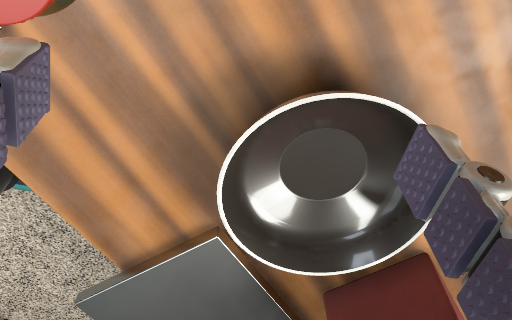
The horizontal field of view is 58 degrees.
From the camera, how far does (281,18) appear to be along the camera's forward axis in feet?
1.10

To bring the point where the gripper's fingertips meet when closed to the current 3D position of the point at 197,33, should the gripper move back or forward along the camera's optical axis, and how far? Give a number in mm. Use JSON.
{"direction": "forward", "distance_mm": 190}

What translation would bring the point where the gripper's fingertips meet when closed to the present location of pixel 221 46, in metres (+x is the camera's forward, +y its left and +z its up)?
(0.196, 0.020, 0.071)

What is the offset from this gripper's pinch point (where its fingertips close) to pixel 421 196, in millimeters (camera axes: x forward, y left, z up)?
(-7, -57, -26)

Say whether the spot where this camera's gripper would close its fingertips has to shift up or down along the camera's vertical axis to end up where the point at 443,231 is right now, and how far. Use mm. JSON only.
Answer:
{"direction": "down", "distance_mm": 34}

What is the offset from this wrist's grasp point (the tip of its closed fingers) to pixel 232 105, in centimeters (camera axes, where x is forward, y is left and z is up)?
(22.4, 1.3, 3.0)

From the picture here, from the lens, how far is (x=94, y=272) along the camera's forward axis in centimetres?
182.5

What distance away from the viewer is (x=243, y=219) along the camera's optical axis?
0.40m

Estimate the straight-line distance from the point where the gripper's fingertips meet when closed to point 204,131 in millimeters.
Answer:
240

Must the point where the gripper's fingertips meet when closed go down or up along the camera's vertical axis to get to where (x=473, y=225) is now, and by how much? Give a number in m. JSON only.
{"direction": "down", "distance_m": 0.031}

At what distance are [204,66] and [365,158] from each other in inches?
6.18

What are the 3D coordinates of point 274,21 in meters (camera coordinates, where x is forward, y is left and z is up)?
(0.335, -0.013, 0.101)

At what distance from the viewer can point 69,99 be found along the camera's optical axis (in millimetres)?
366

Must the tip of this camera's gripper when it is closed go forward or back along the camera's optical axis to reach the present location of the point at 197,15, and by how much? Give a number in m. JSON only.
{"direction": "forward", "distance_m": 0.183}

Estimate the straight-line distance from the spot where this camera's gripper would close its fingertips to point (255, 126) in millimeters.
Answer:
177

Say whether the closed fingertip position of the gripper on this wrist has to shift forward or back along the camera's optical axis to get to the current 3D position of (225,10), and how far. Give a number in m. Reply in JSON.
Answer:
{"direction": "forward", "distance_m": 0.181}

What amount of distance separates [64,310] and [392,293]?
6.036 feet

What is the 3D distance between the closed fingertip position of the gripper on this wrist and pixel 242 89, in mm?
220

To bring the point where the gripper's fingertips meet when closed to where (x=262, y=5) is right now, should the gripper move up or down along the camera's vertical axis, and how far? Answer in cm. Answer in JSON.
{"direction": "up", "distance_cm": 9.6}

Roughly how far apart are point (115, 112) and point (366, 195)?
0.23 m
